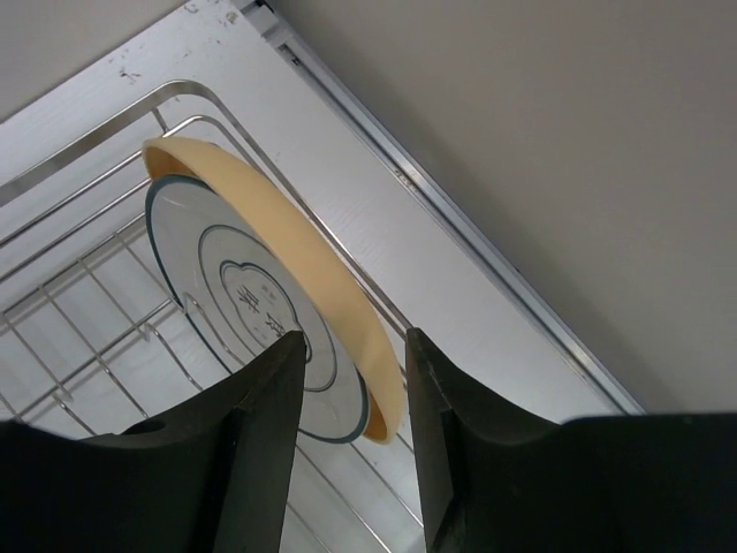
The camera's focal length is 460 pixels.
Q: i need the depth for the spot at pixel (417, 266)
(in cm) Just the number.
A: 39
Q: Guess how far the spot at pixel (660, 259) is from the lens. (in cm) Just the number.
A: 32
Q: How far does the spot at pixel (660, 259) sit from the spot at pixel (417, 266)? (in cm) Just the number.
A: 18
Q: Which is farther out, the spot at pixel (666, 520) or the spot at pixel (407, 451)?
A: spot at pixel (407, 451)
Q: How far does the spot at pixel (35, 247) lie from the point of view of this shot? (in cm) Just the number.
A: 33
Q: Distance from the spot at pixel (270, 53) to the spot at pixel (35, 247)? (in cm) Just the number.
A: 25
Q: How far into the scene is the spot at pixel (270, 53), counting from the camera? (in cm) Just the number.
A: 40
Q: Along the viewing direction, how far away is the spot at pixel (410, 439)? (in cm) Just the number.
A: 36
